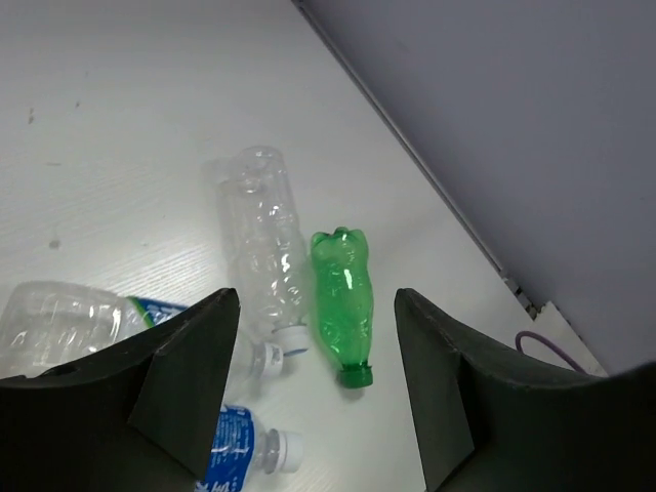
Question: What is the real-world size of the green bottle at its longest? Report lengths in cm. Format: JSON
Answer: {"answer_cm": 15.7}

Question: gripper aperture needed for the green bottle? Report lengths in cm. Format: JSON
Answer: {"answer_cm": 5.9}

